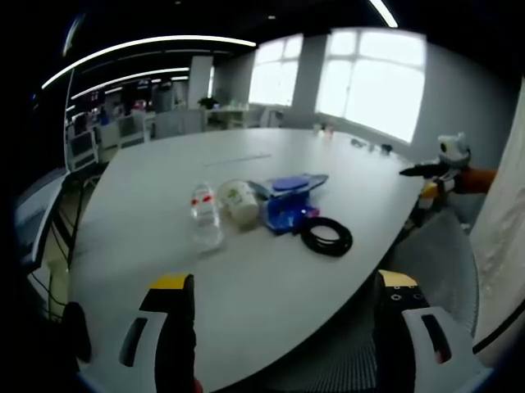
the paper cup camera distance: 32.7 centimeters.
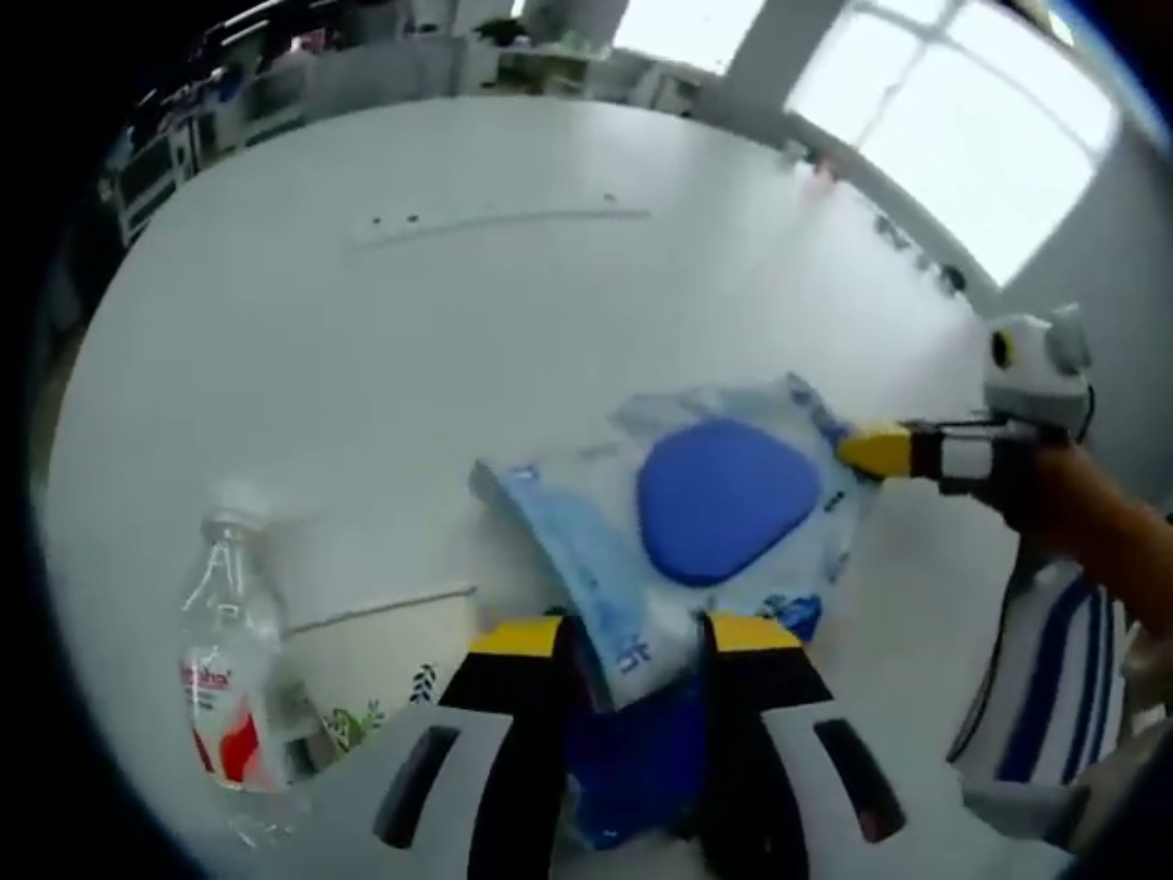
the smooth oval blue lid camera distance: 17.0 centimeters.
